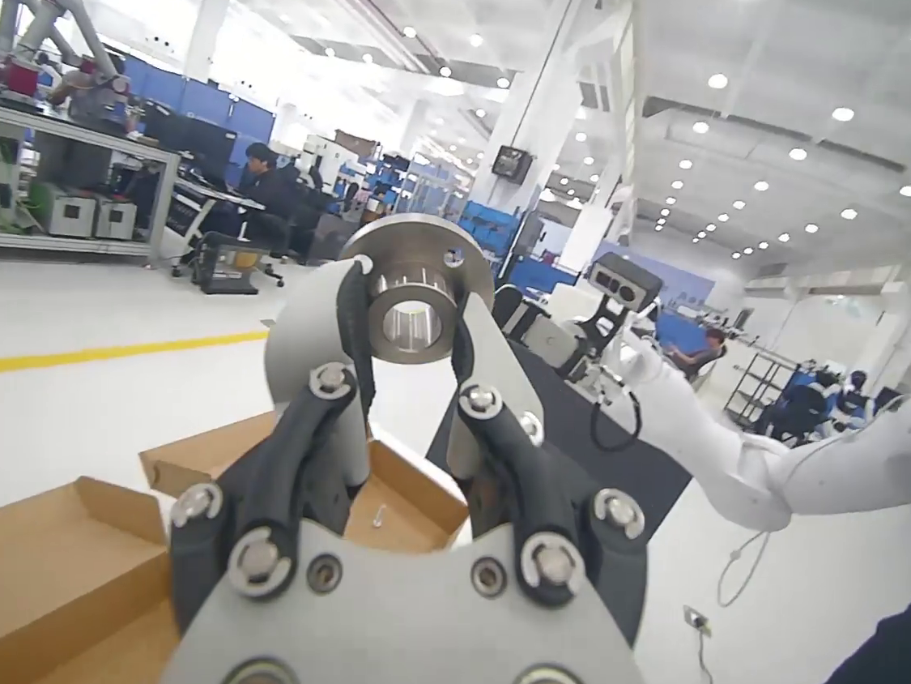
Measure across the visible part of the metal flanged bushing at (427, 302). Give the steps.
Real span: about 5.2 cm
Edge pixels: (399, 214), (445, 356)
Apparent span = sqrt((445 - 399)^2 + (356 - 214)^2) = 149 px
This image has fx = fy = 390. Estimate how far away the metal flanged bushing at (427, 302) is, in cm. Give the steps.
Distance = focal length * real span / apparent span = 390 * 5.2 / 149 = 13.6 cm
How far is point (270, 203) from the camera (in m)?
3.419
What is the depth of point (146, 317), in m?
2.382
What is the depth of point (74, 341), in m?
1.901
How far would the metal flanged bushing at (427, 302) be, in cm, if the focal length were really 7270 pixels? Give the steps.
Distance = focal length * real span / apparent span = 7270 * 5.2 / 149 = 253.7 cm
